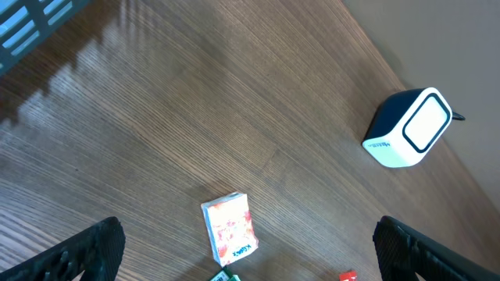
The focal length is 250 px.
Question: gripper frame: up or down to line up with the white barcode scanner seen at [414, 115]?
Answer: down

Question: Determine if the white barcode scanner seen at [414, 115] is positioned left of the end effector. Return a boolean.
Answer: false

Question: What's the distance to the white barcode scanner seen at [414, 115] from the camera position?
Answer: 391mm

